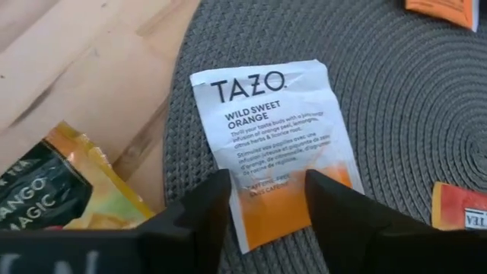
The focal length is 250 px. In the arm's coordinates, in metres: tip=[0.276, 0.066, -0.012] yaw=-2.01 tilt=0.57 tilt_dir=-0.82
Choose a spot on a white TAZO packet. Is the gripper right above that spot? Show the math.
White TAZO packet: at (274, 122)
Spot straight below the gripper: (268, 182)
Error right in the picture ≈ 0.000 m
Error up in the picture ≈ 0.025 m
Picture right, in the arm's axes = (cos(yaw), sin(yaw)) = (cos(-2.01), sin(-2.01)) = (-0.425, -0.905)
Picture up, in the arm's axes = (-sin(yaw), cos(yaw)) = (0.905, -0.425)
Move = error right · picture right + error up · picture up = 0.000 · (-0.425, -0.905) + 0.025 · (0.905, -0.425) = (0.023, -0.011) m
New position = tip + move = (0.276, 0.066) + (0.023, -0.011) = (0.299, 0.055) m
Length of the move = √(0.023² + (-0.011)²) = 0.025 m
Lined up (within 0.02 m)? 0.025 ≥ 0.02, so no
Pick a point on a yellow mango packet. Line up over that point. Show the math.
Yellow mango packet: at (69, 191)
Spot straight below the gripper: (268, 182)
Error right in the picture ≈ -0.075 m
Error up in the picture ≈ -0.003 m
Picture right, in the arm's axes = (cos(yaw), sin(yaw)) = (cos(-2.01), sin(-2.01)) = (-0.425, -0.905)
Picture up, in the arm's axes = (-sin(yaw), cos(yaw)) = (0.905, -0.425)
Move = error right · picture right + error up · picture up = -0.075 · (-0.425, -0.905) + (-0.003) · (0.905, -0.425) = (0.029, 0.069) m
New position = tip + move = (0.276, 0.066) + (0.029, 0.069) = (0.305, 0.135) m
Length of the move = √(0.029² + 0.069²) = 0.075 m
Lined up before the move (within 0.02 m)? 0.075 ≥ 0.02, so no
